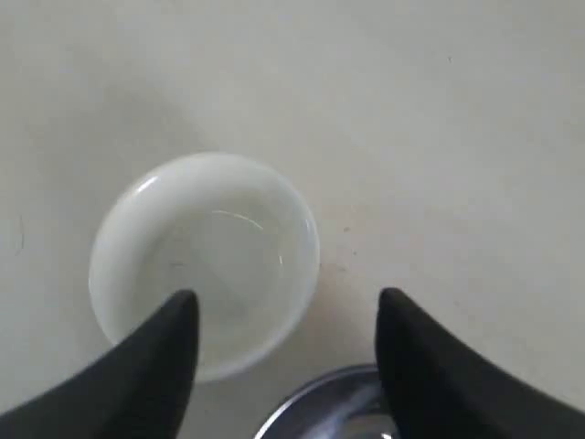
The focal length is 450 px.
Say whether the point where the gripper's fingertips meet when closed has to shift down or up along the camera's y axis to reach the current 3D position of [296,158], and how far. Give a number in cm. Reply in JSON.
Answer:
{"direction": "up", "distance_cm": 6.3}

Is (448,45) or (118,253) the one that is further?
(448,45)

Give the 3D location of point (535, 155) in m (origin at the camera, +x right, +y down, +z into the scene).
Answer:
(0.169, -0.032, 0.315)

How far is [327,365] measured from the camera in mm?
267

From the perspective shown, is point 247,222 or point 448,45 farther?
point 448,45

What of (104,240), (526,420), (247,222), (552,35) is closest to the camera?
(526,420)

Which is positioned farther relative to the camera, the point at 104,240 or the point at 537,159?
the point at 537,159

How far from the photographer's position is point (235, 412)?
26.0 centimetres

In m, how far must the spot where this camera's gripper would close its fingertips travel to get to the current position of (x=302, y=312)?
0.16

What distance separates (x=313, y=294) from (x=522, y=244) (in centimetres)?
13.7

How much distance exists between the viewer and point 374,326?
27.5 cm

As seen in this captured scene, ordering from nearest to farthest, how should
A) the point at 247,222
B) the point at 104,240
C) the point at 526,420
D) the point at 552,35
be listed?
the point at 526,420 → the point at 104,240 → the point at 247,222 → the point at 552,35

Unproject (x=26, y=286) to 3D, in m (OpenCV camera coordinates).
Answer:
(-0.174, 0.056, 0.300)

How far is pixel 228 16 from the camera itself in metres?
0.39

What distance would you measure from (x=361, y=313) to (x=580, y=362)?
4.92 inches

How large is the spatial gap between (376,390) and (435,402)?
153 mm

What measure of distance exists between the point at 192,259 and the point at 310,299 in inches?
3.24

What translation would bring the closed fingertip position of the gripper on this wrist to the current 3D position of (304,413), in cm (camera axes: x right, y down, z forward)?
(0.7, 7.1, 10.0)

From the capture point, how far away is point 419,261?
0.29 metres

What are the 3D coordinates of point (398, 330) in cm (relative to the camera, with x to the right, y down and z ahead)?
(2.4, 2.9, 10.1)

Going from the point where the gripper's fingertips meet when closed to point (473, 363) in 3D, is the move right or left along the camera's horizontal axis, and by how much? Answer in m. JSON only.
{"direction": "right", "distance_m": 0.033}

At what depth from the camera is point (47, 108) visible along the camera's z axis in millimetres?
362

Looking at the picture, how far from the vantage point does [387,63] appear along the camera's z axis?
35.7 cm

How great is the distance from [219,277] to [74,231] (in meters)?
0.11

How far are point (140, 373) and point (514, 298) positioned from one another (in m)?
0.26

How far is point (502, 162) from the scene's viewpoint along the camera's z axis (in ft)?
1.03

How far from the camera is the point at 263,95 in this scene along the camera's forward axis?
0.35 m
